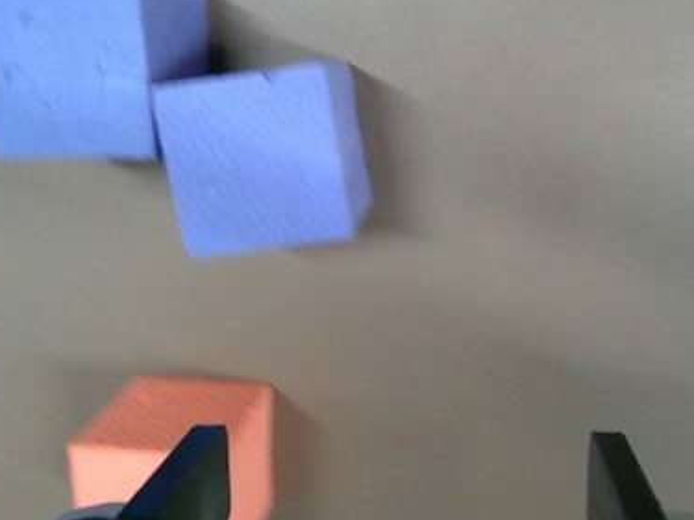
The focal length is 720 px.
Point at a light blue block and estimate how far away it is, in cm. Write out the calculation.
Location: (265, 152)
Edge pixels: (252, 72), (276, 248)
Size in pixels = sqrt((276 - 252)^2 + (248 - 72)^2) = 178 px
Physical size: about 6.0 cm
Depth = focal length * physical size / size in pixels = 720 * 6.0 / 178 = 24.3 cm
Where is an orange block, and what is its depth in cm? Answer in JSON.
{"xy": [124, 443], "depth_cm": 27.1}
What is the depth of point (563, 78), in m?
0.291
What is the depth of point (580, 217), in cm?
30.4
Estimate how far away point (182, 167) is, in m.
0.241
